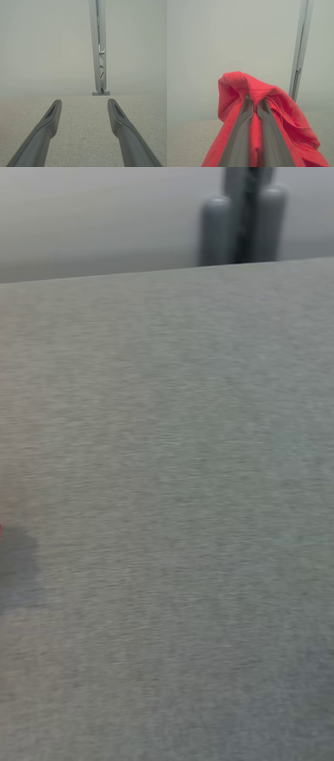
How far is the spot at pixel (170,147) to the spot at pixel (330,98)? Answer in millimeters. A rough figure will do.
Answer:
985 millimeters
camera to the spot at pixel (202,15) distance pls
Answer in millimeters. A rough figure will do.
Answer:
549 millimeters
What's the z-distance of the spot at pixel (330,98) from the camera? Answer in millimeters. A rough figure will do.
Answer:
818 millimeters
What's the distance to the spot at pixel (171,86) from the camera position? Answer in millimeters. A rough figure will do.
Answer:
636 millimeters
closer one? the spot at pixel (295,76) / the spot at pixel (170,147)
Answer:
the spot at pixel (170,147)
I'd like the distance from the camera to the spot at pixel (313,84). Answer in millimeters. A rough figure will do.
Answer:
762 millimeters
